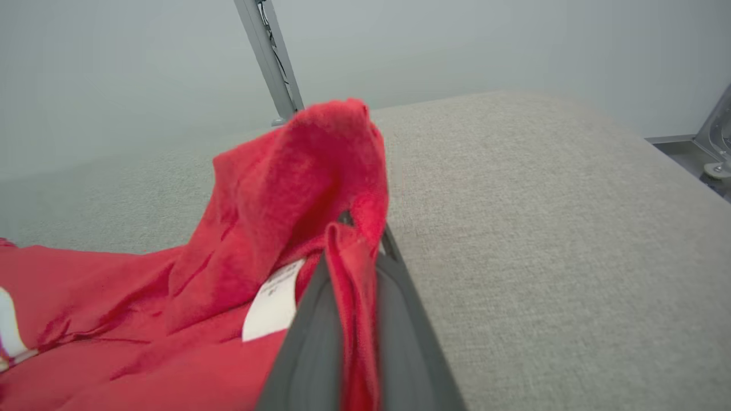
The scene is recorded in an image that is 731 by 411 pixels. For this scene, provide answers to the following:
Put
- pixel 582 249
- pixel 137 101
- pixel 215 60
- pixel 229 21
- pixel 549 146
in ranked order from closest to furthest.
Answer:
pixel 582 249
pixel 549 146
pixel 229 21
pixel 215 60
pixel 137 101

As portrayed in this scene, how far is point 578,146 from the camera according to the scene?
23.7 centimetres

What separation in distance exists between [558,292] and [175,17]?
0.697 metres

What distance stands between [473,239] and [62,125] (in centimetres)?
95.6

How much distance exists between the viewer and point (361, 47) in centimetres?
54.3

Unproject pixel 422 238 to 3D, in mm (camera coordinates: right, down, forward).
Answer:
(40, 24, 189)

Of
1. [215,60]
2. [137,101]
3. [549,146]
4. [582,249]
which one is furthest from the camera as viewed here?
[137,101]

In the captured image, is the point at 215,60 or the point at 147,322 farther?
the point at 215,60

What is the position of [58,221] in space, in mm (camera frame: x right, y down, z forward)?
(-312, 19, 270)

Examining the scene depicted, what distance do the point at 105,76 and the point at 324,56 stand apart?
18.56 inches

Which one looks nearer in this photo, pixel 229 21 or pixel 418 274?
pixel 418 274

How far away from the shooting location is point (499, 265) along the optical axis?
0.550ft

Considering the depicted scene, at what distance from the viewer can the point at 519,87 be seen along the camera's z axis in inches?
23.40

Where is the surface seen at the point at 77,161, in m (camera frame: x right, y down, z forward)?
(-0.771, -0.113, 0.718)

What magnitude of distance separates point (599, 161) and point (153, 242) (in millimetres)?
368

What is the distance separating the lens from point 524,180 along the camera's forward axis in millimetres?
216

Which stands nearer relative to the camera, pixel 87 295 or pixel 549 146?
pixel 87 295

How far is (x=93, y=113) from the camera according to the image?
62.4 centimetres

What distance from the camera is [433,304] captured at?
0.513 feet

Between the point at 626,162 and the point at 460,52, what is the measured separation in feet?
1.408

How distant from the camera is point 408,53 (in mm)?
551

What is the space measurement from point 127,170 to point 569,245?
1.493 ft

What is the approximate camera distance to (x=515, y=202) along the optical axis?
0.658ft
